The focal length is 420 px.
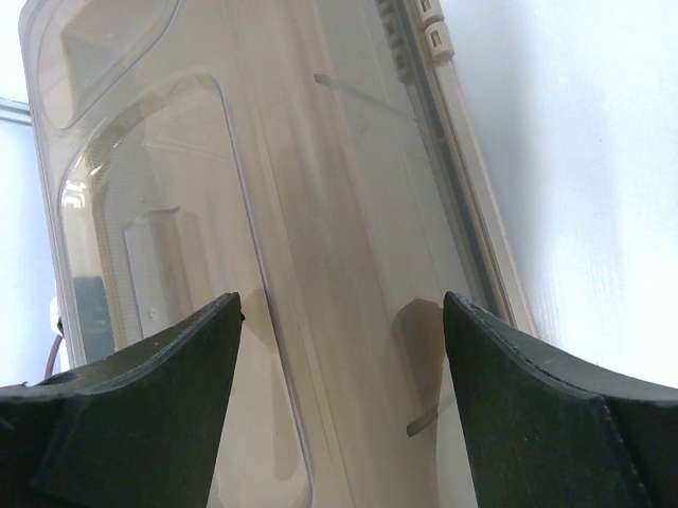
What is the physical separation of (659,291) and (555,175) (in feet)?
0.31

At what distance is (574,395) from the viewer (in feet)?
0.21

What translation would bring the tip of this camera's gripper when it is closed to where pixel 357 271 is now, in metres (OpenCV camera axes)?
(0.006, -0.012, -0.015)

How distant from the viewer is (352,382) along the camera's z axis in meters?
0.13

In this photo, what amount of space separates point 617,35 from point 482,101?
0.08 m

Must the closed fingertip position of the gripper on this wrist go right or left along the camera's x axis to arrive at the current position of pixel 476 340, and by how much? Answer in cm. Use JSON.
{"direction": "right", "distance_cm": 3.7}

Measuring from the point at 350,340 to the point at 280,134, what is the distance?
0.240 ft

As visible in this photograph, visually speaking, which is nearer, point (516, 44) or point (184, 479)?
point (184, 479)

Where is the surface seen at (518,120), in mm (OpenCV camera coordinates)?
(120, -94, 282)

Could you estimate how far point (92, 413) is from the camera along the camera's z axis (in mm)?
62

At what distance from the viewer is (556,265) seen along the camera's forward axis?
27.6cm

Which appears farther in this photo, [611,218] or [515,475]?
[611,218]

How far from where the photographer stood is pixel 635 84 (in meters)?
0.25

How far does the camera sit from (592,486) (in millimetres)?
64

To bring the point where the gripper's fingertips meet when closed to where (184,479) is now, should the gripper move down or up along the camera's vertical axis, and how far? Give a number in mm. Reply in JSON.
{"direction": "down", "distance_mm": 36}

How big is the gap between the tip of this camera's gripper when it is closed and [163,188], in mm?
125

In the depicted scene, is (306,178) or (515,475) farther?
(306,178)

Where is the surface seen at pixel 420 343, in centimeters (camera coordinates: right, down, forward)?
(2.6, 3.0, 14.1)

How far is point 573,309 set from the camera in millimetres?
272

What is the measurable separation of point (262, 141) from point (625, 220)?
0.747ft

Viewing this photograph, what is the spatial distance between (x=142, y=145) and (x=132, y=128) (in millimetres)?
11

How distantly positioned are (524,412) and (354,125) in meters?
0.10

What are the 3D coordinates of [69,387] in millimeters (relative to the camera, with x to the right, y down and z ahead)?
(-46, 22, 68)

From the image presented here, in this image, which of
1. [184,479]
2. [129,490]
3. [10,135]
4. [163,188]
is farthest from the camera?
[10,135]

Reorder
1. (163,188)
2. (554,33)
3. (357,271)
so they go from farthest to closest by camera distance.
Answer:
(554,33), (163,188), (357,271)

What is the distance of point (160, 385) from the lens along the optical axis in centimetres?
8.5

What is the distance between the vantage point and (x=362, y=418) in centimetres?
12.7
